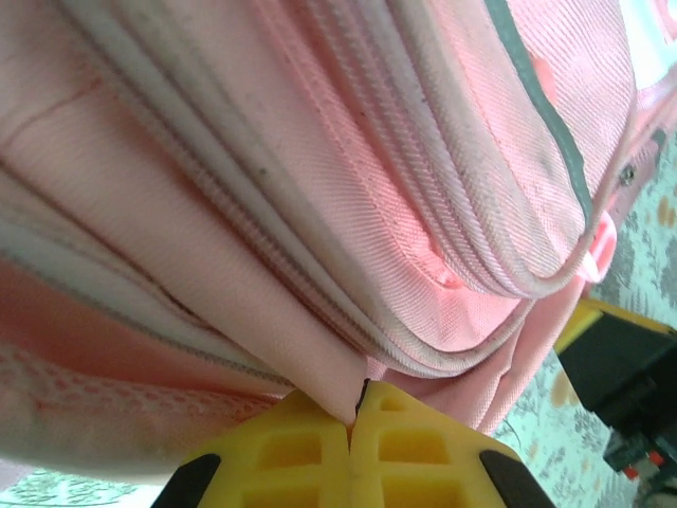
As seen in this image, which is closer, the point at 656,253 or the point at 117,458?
the point at 117,458

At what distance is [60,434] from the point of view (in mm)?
68

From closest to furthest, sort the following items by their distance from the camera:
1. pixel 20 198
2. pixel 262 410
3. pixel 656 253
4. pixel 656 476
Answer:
pixel 20 198, pixel 262 410, pixel 656 476, pixel 656 253

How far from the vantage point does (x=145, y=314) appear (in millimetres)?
72

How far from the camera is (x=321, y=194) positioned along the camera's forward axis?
0.071 m

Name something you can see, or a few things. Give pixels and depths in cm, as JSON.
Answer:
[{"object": "pink fabric", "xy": [330, 384], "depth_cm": 7.4}]

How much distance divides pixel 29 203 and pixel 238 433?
1.92 inches

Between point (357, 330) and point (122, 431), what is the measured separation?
1.82 inches

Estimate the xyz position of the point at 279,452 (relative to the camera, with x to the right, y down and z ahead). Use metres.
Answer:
(-0.010, 0.033, 0.069)

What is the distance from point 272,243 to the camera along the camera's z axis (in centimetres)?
7.1

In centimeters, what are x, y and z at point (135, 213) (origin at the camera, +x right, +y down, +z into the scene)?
(-3.2, -0.6, 6.4)

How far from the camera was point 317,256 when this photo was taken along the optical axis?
0.245ft

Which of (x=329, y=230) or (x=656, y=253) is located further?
(x=656, y=253)

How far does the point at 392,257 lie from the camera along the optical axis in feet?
0.282

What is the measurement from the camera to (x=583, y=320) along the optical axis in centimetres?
23.2

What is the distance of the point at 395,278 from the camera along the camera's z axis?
0.086m

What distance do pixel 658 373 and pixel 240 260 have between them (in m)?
0.238

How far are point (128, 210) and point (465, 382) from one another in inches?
4.14
